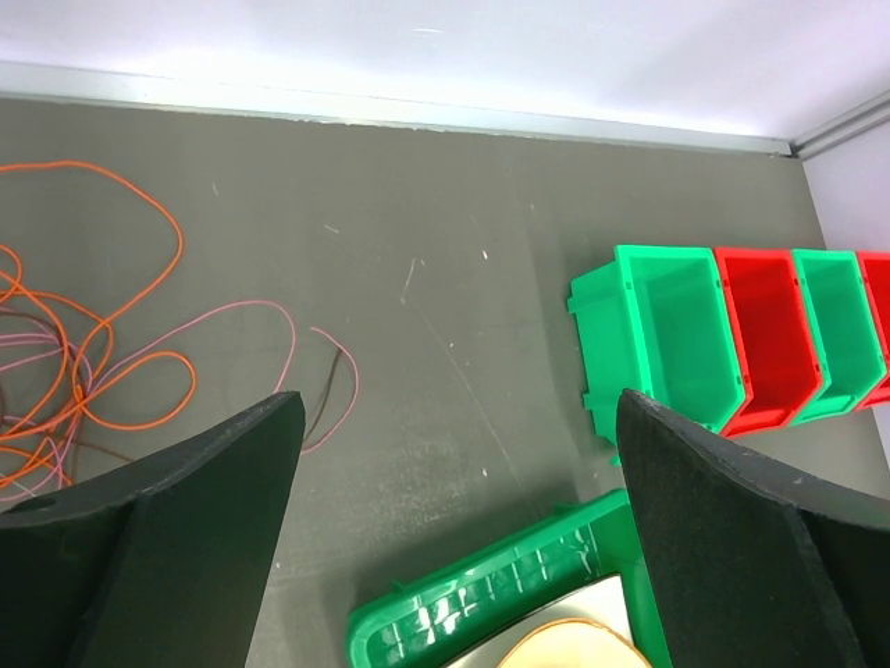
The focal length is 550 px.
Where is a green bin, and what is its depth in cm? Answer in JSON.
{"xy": [829, 277], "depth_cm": 62.1}
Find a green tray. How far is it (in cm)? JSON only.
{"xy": [650, 309], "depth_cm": 55.4}
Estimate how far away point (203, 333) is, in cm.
36.8
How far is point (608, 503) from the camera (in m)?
0.412
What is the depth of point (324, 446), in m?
0.388
